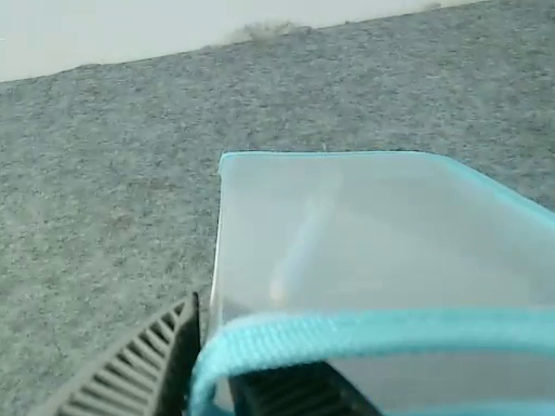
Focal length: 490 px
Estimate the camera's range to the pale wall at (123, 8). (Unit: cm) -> 40 cm
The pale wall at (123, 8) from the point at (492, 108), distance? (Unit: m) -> 0.30 m
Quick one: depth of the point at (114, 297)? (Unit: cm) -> 24 cm
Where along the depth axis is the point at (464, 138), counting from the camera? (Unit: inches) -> 12 in
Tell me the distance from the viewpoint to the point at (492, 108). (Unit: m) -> 0.34 m
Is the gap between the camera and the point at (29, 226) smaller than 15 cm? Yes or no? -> no
